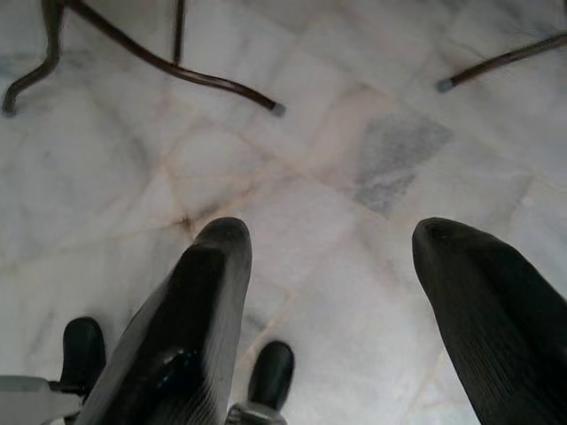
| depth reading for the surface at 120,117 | 837 millimeters |
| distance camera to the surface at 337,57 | 857 millimeters |
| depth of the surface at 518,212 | 724 millimeters |
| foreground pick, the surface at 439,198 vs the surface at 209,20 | the surface at 439,198 |
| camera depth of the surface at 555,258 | 686 millimeters |
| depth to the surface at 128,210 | 758 millimeters |
